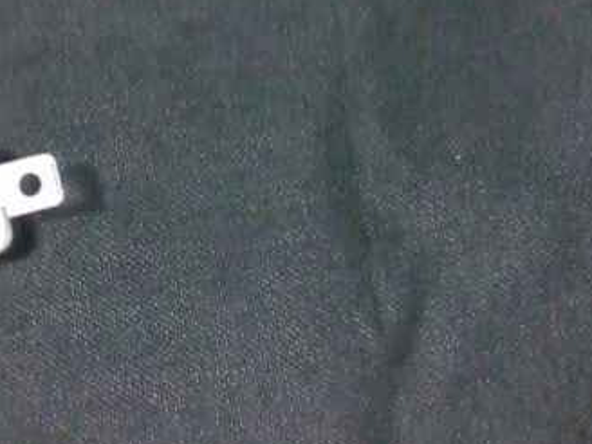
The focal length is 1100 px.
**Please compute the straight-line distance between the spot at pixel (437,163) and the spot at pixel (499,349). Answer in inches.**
~2.5 inches

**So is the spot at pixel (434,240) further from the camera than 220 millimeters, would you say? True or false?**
true

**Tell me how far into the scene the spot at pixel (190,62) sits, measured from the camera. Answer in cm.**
The camera is 35.3 centimeters from the spot at pixel (190,62).

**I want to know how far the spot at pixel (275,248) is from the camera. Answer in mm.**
Roughly 355 millimeters.

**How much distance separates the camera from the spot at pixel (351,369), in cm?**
About 35.5 centimeters from the camera.

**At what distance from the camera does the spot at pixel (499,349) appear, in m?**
It's 0.358 meters away.

